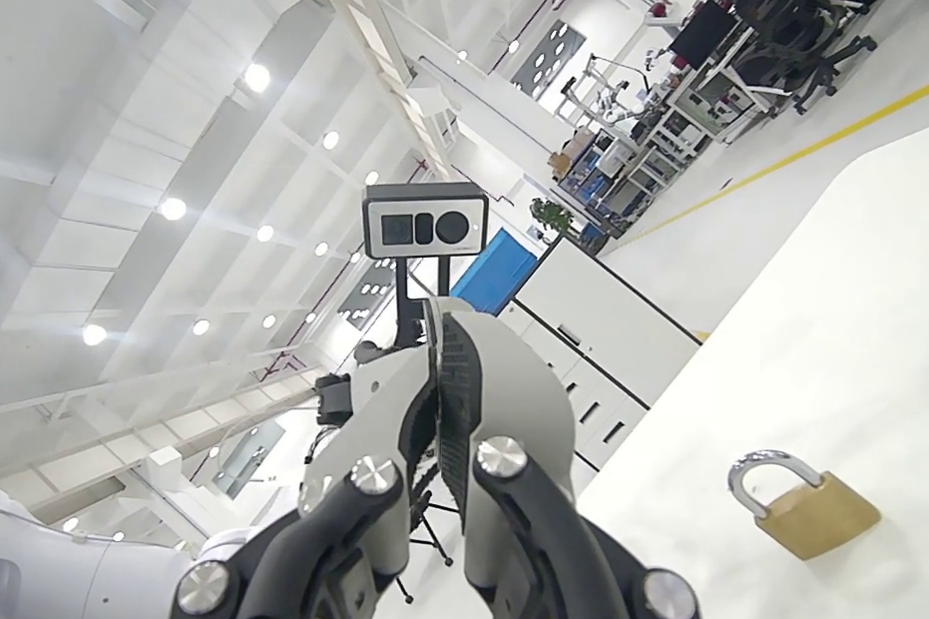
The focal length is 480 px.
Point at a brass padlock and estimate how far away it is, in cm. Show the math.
Position in the image: (809, 501)
Edge pixels: (772, 537), (822, 472)
Size in the image = √((822 - 772)² + (537 - 472)²) = 82 px
True size ≈ 4.1 cm
Distance from the camera = focal length × true size / size in the image = 480 × 4.1 / 82 = 24.0 cm
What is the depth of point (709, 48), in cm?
387.2
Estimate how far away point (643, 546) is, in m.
0.37
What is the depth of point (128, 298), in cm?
398.3
